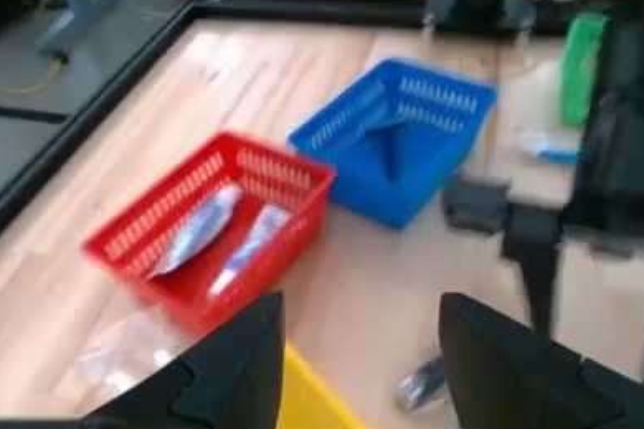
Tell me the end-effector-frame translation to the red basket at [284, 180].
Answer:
Move 1.4in left, 2.1in down and 12.1in forward.
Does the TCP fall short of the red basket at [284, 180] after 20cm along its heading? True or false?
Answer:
True.
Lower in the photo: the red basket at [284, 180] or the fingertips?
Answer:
In the photo, the fingertips appear lower than the red basket at [284, 180].
